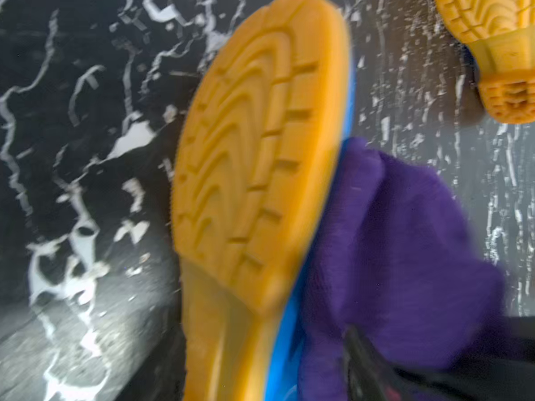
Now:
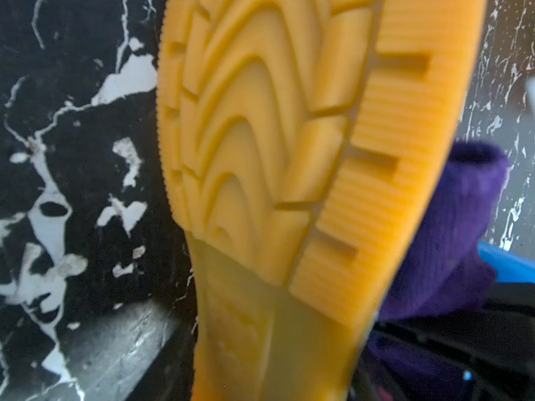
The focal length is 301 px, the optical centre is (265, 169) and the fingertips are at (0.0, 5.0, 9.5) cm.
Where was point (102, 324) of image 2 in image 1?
[121, 312]
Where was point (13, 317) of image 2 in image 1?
[60, 309]
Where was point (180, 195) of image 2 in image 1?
[181, 230]
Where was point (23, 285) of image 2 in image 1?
[67, 285]
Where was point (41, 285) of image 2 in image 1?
[78, 285]
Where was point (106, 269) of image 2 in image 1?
[122, 271]
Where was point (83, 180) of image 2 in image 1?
[105, 210]
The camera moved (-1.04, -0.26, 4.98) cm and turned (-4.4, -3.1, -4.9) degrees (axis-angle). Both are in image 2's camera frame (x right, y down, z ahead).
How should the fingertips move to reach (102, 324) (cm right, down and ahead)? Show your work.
Same point in image 1: (121, 312)
Lens distortion: small
Without the rotation = (121, 312) rotated by (4.4, 3.1, 4.9) degrees = (135, 270)
Disparity in y = 270 − 324 = -54 px
Pixels from centre = 270 − 169 = 101 px
Depth = (focal length × move down − pixels from centre × move ahead) / disparity = (301 × (-0.26) − 101 × 4.98) / (-54) = (-78.26 − 502.98) / (-54) = -581.24 / (-54) = 10.8 cm
Right of the camera ≈ -5.8 cm
Down from the camera ≈ 5.2 cm
From the fingertips = (right, down, depth) − fingertips = (-5.8, 5.2, 10.8) − (0.0, 5.0, 9.5) = (-5.8, 0.2, 1.3) cm
Is that point where the fingertips would close? no
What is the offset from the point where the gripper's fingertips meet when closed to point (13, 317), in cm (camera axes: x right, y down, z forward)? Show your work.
Same point in image 1: (60, 309)
Lens distortion: small
Without the rotation = (60, 309) rotated by (4.4, 3.1, 4.9) degrees = (79, 262)
Disparity in x = 79 − 13 = 66 px
Pixels from centre = 79 − 265 = -186 px
Depth = (focal length × move right − pixels from centre × move ahead) / disparity = (301 × (-1.04) − (-186) × 4.98) / 66 = (-313.04 − (-926.28)) / 66 = 613.24 / 66 = 9.3 cm
Right of the camera ≈ -7.8 cm
Down from the camera ≈ 4.3 cm
From the fingertips = (right, down, depth) − fingertips = (-7.8, 4.3, 9.3) − (0.0, 5.0, 9.5) = (-7.8, -0.7, -0.2) cm
Is that point where the fingertips would close? no
